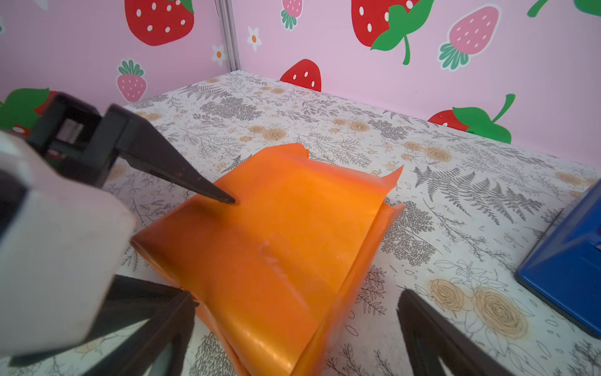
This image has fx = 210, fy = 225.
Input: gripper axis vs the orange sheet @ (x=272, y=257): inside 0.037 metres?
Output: yep
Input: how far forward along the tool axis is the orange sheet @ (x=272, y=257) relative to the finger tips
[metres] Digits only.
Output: 0.04
